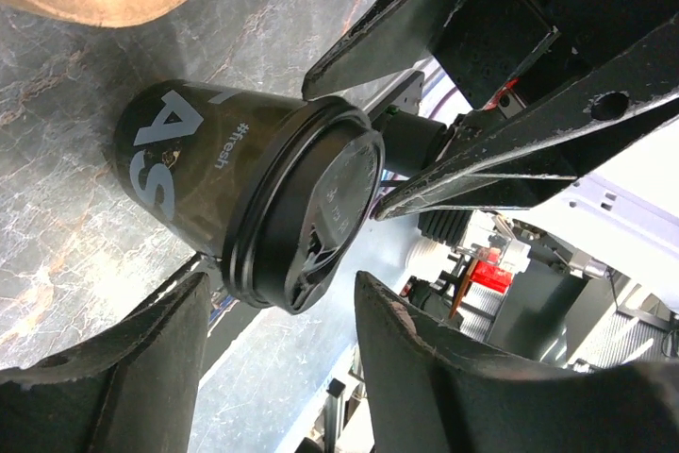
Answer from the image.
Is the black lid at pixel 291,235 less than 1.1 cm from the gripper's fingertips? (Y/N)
N
